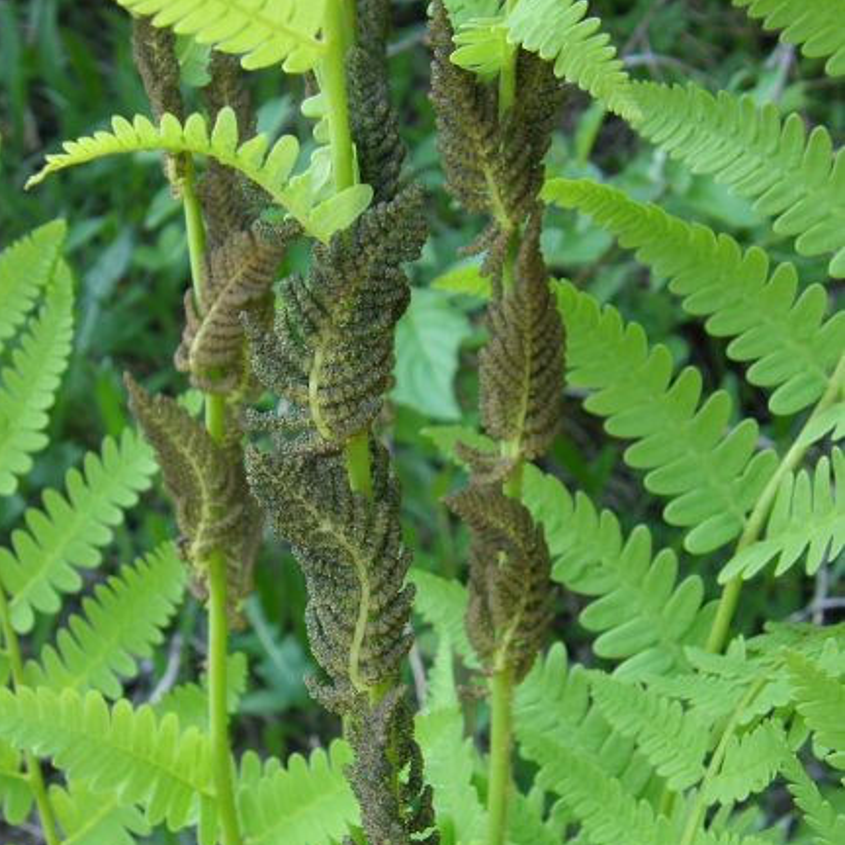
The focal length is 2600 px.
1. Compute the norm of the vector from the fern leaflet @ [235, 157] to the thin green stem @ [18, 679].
28.9 centimeters.
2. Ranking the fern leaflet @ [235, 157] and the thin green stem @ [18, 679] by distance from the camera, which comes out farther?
The thin green stem.
